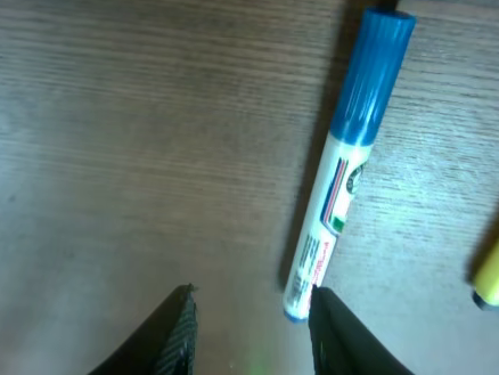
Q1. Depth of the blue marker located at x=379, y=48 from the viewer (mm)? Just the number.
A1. 101

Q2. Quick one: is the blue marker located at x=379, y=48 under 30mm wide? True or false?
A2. True.

